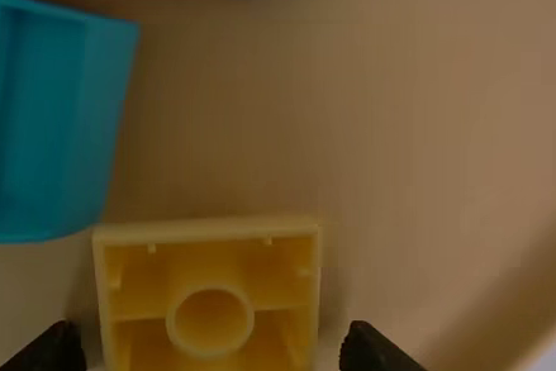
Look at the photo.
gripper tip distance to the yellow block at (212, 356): 20 millimeters
